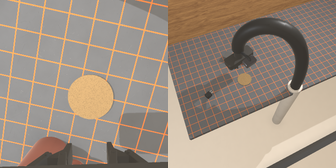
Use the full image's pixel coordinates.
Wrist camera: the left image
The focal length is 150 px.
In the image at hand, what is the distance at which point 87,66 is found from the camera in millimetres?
278

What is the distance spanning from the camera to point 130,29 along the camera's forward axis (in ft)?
0.848

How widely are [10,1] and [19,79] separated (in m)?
0.139

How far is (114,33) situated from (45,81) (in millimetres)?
155

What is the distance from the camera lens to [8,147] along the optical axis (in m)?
0.326

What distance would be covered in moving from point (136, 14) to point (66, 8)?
123 mm

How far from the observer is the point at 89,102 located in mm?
285

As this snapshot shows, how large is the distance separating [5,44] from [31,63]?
58 millimetres

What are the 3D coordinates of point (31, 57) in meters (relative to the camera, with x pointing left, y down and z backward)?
(0.096, -0.049, -0.288)

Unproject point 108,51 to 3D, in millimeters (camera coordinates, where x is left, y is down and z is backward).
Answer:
(-46, -60, -269)

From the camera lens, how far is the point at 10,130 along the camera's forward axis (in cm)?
31.9

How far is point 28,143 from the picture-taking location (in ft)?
1.048

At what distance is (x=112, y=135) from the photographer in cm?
29.5

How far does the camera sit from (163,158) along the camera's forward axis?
291 millimetres
